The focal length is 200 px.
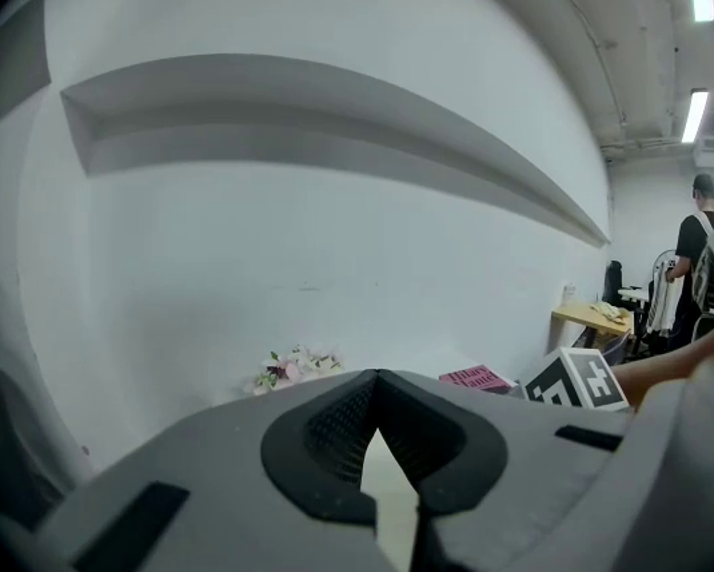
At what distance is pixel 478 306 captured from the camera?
72.8cm

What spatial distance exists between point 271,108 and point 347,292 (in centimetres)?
47.9

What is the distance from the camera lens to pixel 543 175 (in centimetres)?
55.1

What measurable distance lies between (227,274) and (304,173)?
0.28 meters

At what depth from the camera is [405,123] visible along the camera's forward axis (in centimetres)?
42.3

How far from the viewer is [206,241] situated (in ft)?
1.23

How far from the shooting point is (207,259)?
0.38 meters

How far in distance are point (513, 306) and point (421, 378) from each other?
3.501ft

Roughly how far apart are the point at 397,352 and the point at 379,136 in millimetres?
631

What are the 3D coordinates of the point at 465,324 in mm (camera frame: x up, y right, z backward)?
(-154, 419, -717)

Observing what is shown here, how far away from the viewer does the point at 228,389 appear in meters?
0.45

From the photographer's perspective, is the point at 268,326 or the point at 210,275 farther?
the point at 268,326

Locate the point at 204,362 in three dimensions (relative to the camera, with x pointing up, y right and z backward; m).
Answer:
(-0.186, -0.366, -0.416)

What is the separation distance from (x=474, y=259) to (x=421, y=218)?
0.961 ft

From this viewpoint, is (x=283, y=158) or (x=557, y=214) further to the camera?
(x=557, y=214)

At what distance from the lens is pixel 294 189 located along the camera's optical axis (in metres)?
0.42

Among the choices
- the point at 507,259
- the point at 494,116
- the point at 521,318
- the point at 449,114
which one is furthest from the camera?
the point at 521,318

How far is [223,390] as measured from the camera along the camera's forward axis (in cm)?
44.3

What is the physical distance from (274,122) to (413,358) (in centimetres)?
77.6

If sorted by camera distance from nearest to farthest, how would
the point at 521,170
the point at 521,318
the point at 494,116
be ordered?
the point at 494,116
the point at 521,170
the point at 521,318

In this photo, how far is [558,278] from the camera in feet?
3.52

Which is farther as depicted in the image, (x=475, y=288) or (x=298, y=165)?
(x=475, y=288)

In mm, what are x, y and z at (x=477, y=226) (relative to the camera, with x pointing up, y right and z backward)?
(216, 437, -640)
